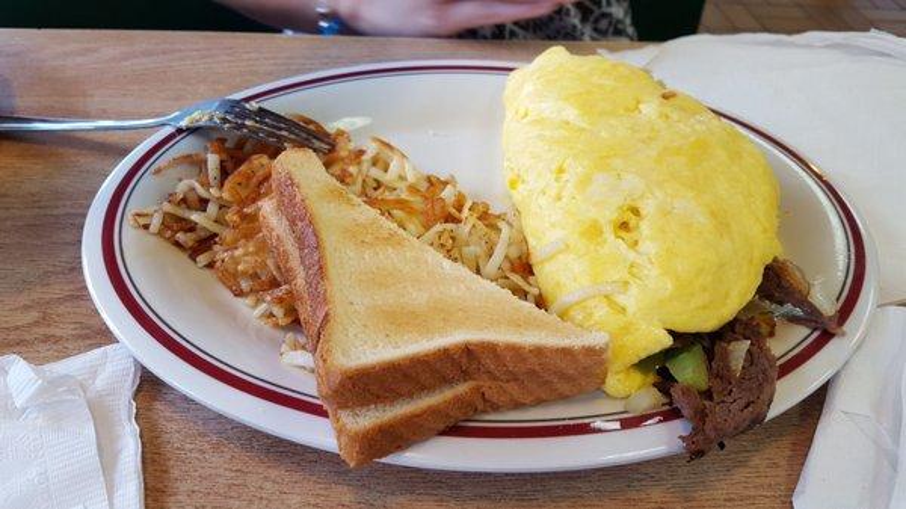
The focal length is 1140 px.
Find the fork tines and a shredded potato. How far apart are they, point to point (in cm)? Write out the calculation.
Fork tines: at (274, 127), depth ≈ 52.1 cm
Shredded potato: at (369, 177), depth ≈ 51.8 cm
Difference in the image plane ≈ 4.9 cm
Depth difference = 52.1 - 51.8 = 0.3 cm
Straight-line distance = √(difference in the image plane² + depth difference²) = √(4.9² + 0.3²) = 4.9 cm
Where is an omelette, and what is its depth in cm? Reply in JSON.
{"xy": [633, 204], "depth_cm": 43.6}
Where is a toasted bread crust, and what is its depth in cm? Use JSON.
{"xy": [468, 367], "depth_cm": 39.1}
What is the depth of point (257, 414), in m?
0.382
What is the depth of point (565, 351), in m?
0.393
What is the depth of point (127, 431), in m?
0.396
